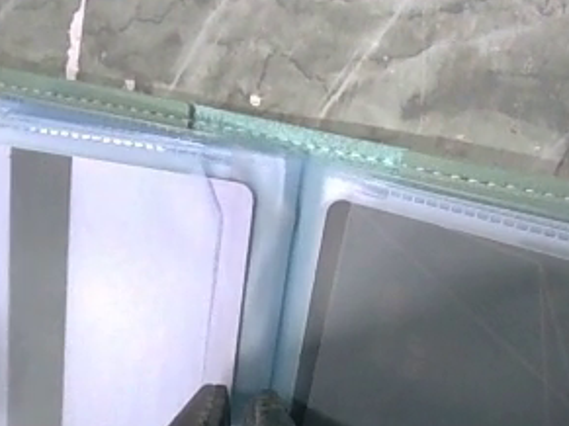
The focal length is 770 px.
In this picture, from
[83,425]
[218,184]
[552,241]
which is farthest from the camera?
[83,425]

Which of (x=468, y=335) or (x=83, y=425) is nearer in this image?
(x=468, y=335)

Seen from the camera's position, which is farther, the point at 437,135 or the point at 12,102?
the point at 12,102

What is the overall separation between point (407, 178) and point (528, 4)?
0.033 meters

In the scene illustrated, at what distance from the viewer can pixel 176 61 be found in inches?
6.06

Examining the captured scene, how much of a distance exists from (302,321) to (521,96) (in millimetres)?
55

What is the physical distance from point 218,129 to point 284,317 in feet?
0.125

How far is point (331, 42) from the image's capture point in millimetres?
140

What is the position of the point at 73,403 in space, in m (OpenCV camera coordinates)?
(-0.048, 0.043, 0.170)

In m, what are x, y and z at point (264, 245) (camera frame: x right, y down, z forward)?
(-0.004, 0.006, 0.145)

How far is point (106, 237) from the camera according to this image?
0.159 meters

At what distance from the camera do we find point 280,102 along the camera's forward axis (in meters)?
0.146

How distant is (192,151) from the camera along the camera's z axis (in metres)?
0.150

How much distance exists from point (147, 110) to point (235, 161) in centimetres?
2.5

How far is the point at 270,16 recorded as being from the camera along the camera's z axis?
145 mm

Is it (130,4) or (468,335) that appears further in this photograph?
(130,4)

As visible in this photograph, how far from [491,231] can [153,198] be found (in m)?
0.065

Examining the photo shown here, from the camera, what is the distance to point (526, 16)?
0.414ft

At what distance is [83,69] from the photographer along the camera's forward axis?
0.537ft

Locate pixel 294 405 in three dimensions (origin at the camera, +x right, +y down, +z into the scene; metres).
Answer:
(0.002, 0.037, 0.147)

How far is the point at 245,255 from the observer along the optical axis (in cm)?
14.6

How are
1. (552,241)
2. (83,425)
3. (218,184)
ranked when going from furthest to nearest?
(83,425) → (218,184) → (552,241)

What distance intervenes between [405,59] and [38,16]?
81 mm
